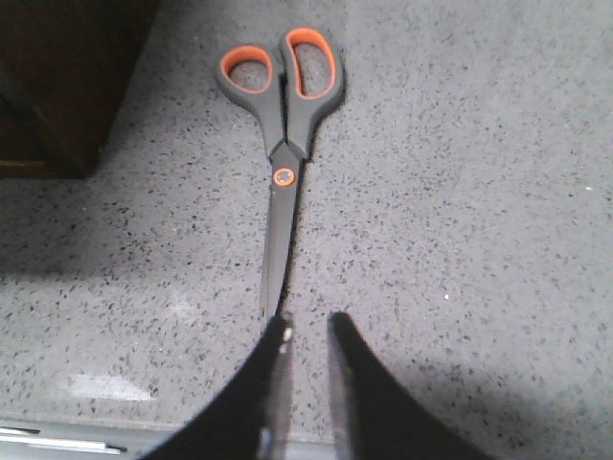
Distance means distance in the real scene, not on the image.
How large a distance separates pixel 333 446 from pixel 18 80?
0.200m

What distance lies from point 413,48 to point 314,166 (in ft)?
0.369

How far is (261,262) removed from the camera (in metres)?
0.230

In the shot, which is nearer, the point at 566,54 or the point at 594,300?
the point at 594,300

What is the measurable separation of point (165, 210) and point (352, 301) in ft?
0.360

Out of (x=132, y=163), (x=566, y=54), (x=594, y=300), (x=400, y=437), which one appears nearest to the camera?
(x=400, y=437)

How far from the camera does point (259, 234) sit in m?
0.239

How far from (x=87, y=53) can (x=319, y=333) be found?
19.0cm

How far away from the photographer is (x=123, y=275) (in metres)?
0.230

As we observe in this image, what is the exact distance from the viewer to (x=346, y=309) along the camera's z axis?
8.47 inches

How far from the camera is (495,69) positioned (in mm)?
290

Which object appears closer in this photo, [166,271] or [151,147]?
[166,271]

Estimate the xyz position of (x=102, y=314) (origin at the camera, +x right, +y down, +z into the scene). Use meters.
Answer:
(-0.097, 0.044, 0.221)

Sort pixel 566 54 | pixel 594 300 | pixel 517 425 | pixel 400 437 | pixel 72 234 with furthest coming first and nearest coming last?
pixel 566 54
pixel 72 234
pixel 594 300
pixel 517 425
pixel 400 437

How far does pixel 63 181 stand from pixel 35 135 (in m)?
0.038

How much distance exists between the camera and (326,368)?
20.2cm

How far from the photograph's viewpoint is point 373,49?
0.305m

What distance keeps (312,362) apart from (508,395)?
0.081m

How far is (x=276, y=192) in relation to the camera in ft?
0.793

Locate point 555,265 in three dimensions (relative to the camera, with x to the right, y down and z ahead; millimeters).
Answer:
(114, 21, 221)

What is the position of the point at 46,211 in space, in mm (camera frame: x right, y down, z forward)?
(-140, -5, 251)

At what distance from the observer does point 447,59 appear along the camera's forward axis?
0.973 feet
